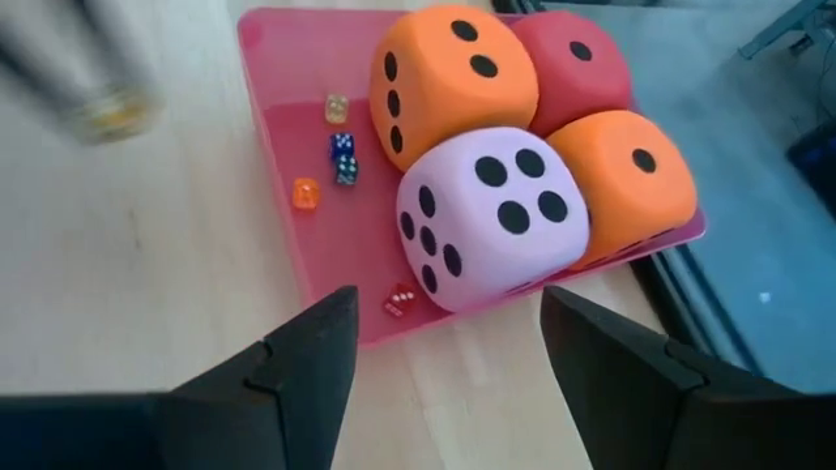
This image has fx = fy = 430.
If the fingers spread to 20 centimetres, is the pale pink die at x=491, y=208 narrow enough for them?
Yep
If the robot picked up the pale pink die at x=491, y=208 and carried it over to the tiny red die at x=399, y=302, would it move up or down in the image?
Down
